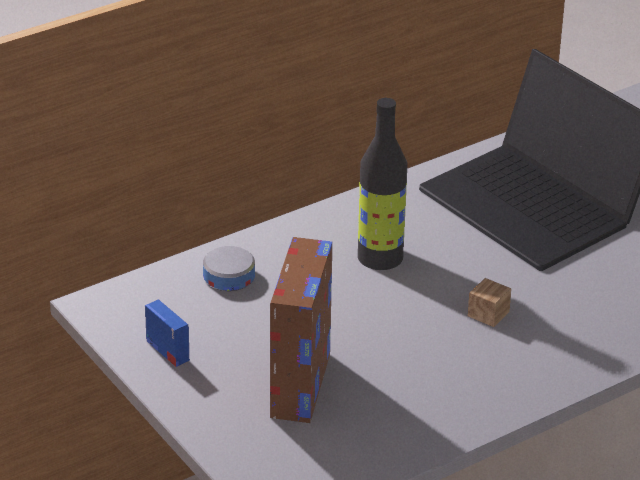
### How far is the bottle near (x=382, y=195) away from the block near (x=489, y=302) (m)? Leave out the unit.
0.24

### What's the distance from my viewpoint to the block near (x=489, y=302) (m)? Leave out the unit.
3.19

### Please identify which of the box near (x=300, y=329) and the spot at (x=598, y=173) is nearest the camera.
box near (x=300, y=329)

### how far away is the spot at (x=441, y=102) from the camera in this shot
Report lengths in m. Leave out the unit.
4.04

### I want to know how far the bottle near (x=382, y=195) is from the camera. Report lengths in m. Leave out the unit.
3.25

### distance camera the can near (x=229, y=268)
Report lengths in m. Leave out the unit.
3.27

